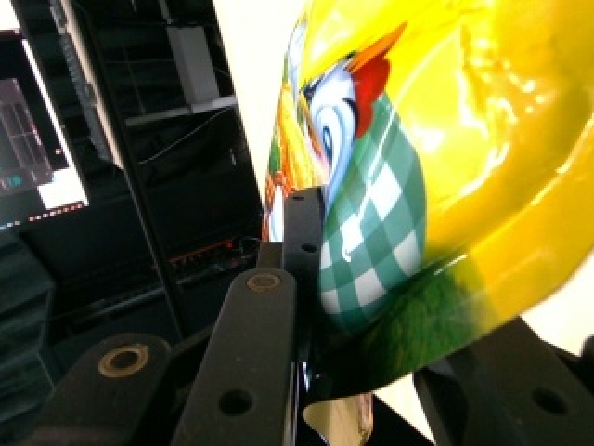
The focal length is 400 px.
the bag at [479, 157] compared to pixel [383, 313], nearer	The bag at [479, 157].
measured depth of pixel [10, 288]	78.8 inches.
depth at pixel [140, 259]	81.2 inches.
pixel [221, 255] vs pixel [411, 394] farther	Pixel [221, 255].
camera-to-pixel [0, 127] distance	58.4 inches.
estimated depth of pixel [240, 82]	20.8 inches.
direct distance the bag at [479, 157]–pixel [10, 288]	95.7 inches.
